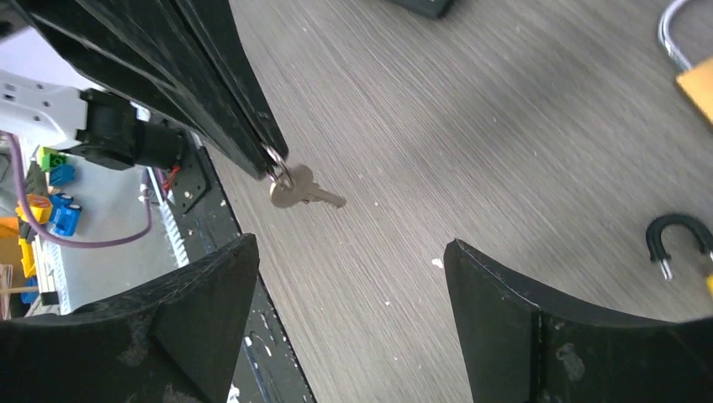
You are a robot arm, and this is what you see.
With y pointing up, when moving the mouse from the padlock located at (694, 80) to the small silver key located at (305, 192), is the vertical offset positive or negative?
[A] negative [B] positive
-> A
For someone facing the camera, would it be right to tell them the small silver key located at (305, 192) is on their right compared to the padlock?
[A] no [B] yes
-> B
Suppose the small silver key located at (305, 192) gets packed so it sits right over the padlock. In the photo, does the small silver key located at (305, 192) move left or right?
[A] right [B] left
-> A
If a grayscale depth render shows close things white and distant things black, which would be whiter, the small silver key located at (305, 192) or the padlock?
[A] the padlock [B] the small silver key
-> B
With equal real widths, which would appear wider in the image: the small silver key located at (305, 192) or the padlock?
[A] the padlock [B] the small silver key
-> B
